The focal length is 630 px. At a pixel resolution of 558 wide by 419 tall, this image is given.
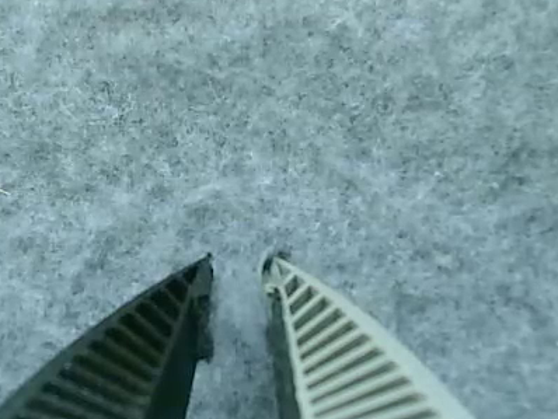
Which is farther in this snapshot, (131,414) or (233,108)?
(233,108)

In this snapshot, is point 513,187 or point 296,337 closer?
point 296,337

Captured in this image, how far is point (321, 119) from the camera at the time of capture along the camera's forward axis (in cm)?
13.7

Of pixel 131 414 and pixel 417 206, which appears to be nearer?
pixel 131 414

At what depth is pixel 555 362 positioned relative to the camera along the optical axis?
0.13 m

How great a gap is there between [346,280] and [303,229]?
0.55 inches

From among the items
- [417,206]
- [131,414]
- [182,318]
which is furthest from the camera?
[417,206]

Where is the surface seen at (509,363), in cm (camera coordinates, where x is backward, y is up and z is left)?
(-13.2, -3.0, -4.6)

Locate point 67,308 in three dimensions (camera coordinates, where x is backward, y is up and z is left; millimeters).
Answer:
(-142, -23, 48)

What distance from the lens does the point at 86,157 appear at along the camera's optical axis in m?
0.14

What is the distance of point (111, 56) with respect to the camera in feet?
0.47

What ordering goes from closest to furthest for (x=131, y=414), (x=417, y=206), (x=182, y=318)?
(x=131, y=414)
(x=182, y=318)
(x=417, y=206)

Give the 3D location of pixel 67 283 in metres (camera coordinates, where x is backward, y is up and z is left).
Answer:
(-0.142, -0.017, 0.048)

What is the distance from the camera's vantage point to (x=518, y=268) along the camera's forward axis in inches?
5.19

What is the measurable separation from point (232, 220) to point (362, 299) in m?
0.03

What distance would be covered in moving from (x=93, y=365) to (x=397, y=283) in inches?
2.56

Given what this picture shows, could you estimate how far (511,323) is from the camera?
13.2 centimetres

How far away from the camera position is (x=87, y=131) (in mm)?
142

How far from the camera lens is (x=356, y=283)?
13.5 cm

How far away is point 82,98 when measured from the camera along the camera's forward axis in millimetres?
143

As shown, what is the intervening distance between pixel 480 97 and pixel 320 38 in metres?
0.04

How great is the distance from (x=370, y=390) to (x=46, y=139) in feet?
0.31

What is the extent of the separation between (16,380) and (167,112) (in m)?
0.07
